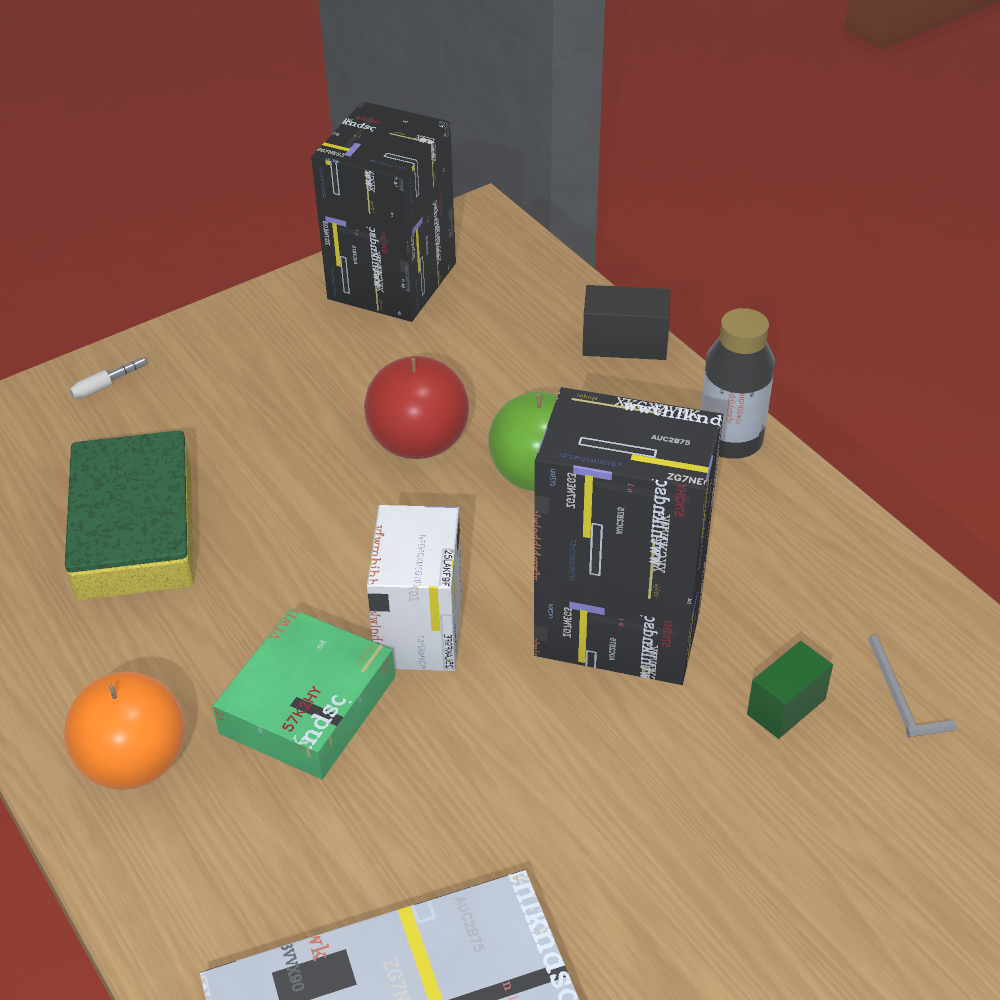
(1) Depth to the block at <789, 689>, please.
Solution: 87.8 centimetres
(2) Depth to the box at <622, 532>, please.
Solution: 84.6 centimetres
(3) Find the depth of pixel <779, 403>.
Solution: 245.4 centimetres
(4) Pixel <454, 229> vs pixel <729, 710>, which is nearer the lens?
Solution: pixel <729, 710>
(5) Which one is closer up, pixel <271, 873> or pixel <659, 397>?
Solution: pixel <271, 873>
